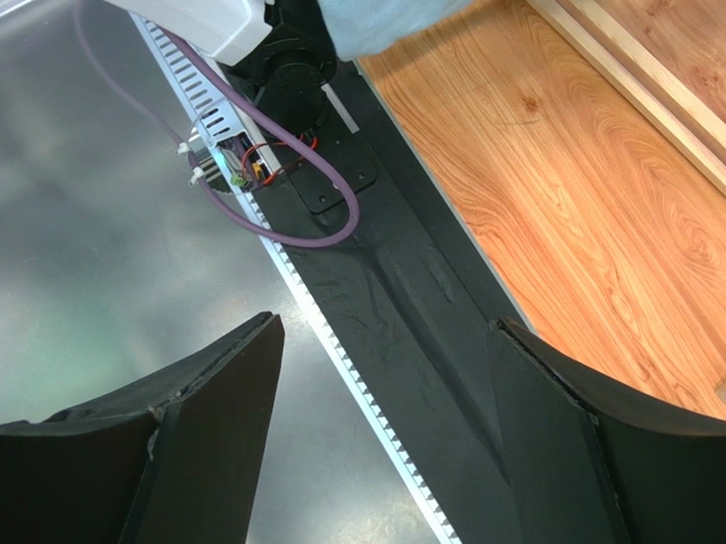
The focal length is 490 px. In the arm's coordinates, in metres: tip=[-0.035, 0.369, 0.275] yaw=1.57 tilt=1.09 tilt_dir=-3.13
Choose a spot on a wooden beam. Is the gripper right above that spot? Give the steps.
Wooden beam: pixel (711, 167)
Where the gripper would land: (397, 356)
Error right in the picture: about 0.277 m
Error up in the picture: about 0.161 m
Picture right, in the arm's axes = (cos(yaw), sin(yaw)) = (cos(1.57), sin(1.57)) = (0.001, 1.000)
Picture up, in the arm's axes = (-sin(yaw), cos(yaw)) = (-1.000, 0.001)
Move = error right * picture right + error up * picture up = 0.277 * (0.001, 1.000) + 0.161 * (-1.000, 0.001) = (-0.161, 0.277) m
Target = tip + move = (-0.035, 0.369) + (-0.161, 0.277) = (-0.196, 0.646) m
Length of the move = sqrt((-0.161)^2 + 0.277^2) = 0.320 m
Lined up (within 0.02 m)? 0.320 >= 0.02, so no
